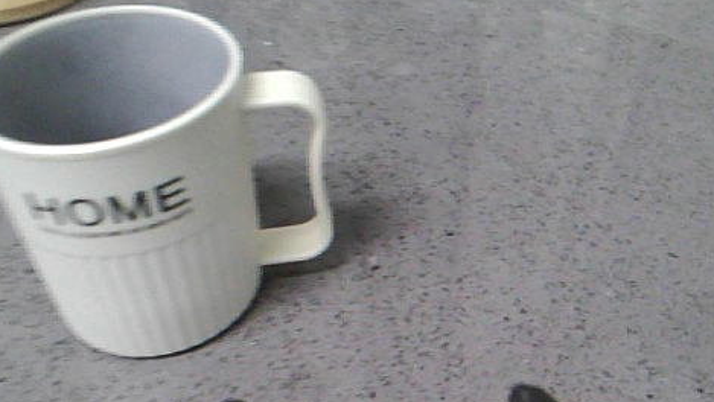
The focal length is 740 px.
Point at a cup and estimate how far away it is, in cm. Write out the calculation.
Location: (99, 118)
Edges: (86, 11), (246, 308)
Size in the image = √((246 - 86)² + (308 - 11)²) = 337 px
True size ≈ 11.3 cm
Distance = focal length · true size / size in the image = 740 · 11.3 / 337 = 24.8 cm
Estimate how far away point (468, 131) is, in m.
0.354
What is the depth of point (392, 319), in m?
0.272
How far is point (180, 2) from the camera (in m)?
0.455
